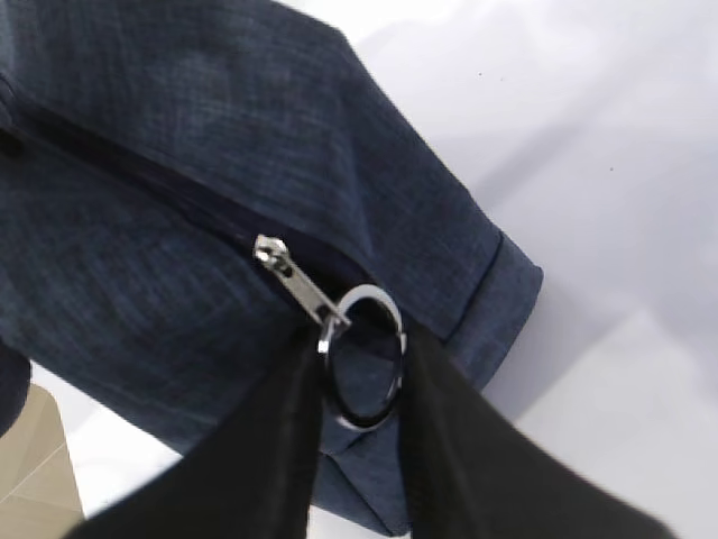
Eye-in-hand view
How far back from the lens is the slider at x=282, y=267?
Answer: 11.3 centimetres.
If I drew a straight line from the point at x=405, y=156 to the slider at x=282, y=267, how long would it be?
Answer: 4.1 centimetres.
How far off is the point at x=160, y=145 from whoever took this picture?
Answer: 11.0 centimetres.
